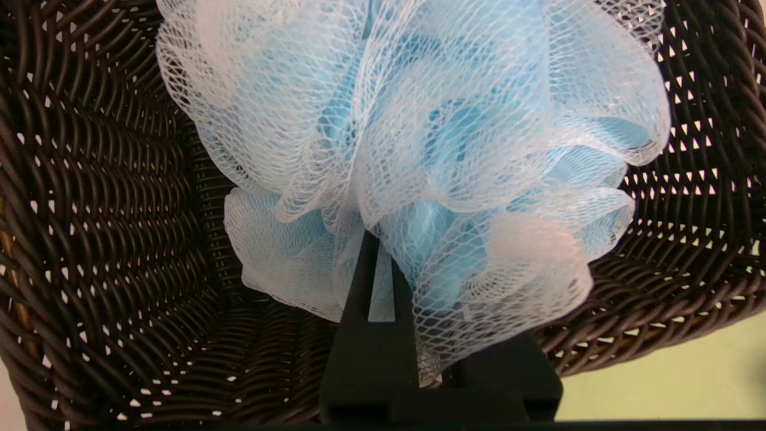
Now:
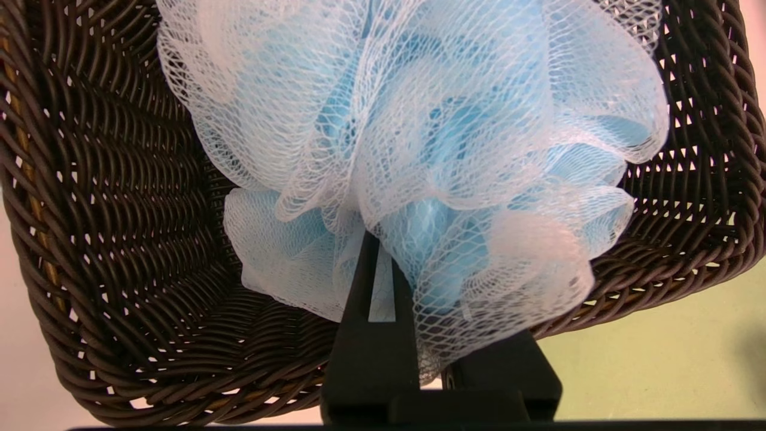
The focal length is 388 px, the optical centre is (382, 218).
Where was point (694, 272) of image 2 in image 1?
[717, 305]
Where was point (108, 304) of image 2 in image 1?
[86, 344]
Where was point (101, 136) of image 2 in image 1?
[82, 159]
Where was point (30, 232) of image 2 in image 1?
[0, 271]
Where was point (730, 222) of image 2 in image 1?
[754, 252]
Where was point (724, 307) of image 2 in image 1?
[739, 330]
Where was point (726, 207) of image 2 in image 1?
[749, 235]
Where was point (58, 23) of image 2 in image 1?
[35, 40]
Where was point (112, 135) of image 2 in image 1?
[95, 158]
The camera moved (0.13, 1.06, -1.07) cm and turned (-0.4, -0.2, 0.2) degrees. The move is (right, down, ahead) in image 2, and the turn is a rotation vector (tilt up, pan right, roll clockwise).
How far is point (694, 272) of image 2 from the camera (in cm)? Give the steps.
Match in image 1: (717, 305)
Lens distortion: small
Without the rotation = (717, 305) rotated by (0.4, 0.2, -0.2) degrees = (719, 301)
Shift in y = 301 - 272 = 29 px
Pixels from centre = 301 - 218 = 83 px
Depth = (focal length * move down - pixels from centre * move ahead) / shift = (388 * 1.06 - 83 * (-1.07)) / 29 = (411.28 - (-88.81)) / 29 = 500.09 / 29 = 17.2 cm
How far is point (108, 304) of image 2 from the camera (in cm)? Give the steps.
Match in image 1: (86, 344)
Lens distortion: small
Without the rotation = (86, 344) rotated by (0.4, 0.2, -0.2) degrees = (89, 342)
Shift in y = 342 - 304 = 38 px
Pixels from centre = 342 - 218 = 124 px
Depth = (focal length * move down - pixels from centre * move ahead) / shift = (388 * 1.06 - 124 * (-1.07)) / 38 = (411.28 - (-132.68)) / 38 = 543.96 / 38 = 14.3 cm
